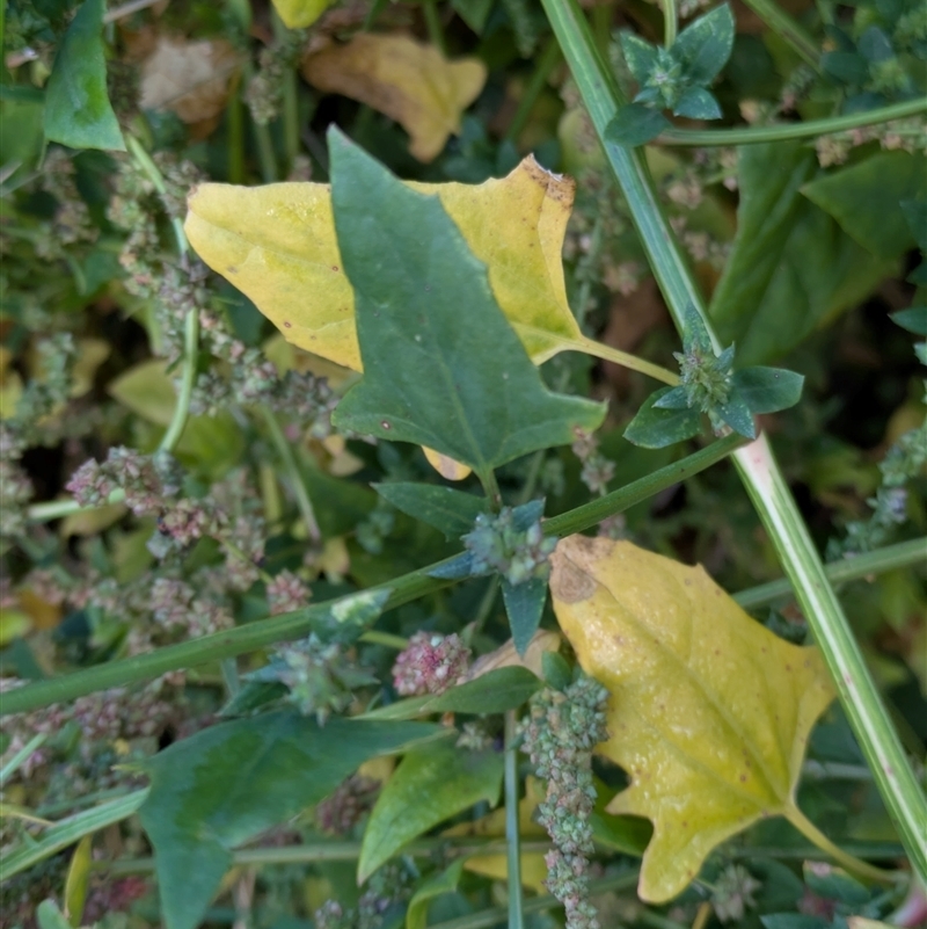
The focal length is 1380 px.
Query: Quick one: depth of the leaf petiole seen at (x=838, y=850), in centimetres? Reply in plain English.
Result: Seen from the camera, the leaf petiole seen at (x=838, y=850) lies at a depth of 22.4 centimetres.
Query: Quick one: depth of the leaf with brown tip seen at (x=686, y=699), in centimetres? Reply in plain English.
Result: Seen from the camera, the leaf with brown tip seen at (x=686, y=699) lies at a depth of 21.7 centimetres.
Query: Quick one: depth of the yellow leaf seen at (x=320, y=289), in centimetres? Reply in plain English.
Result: Seen from the camera, the yellow leaf seen at (x=320, y=289) lies at a depth of 20.5 centimetres.
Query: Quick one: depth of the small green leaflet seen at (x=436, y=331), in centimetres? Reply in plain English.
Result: Seen from the camera, the small green leaflet seen at (x=436, y=331) lies at a depth of 17.8 centimetres.
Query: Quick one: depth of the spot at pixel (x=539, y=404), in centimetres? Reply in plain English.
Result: Seen from the camera, the spot at pixel (x=539, y=404) lies at a depth of 17.9 centimetres.
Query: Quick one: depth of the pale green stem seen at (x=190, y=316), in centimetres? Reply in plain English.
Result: Seen from the camera, the pale green stem seen at (x=190, y=316) lies at a depth of 21.8 centimetres.
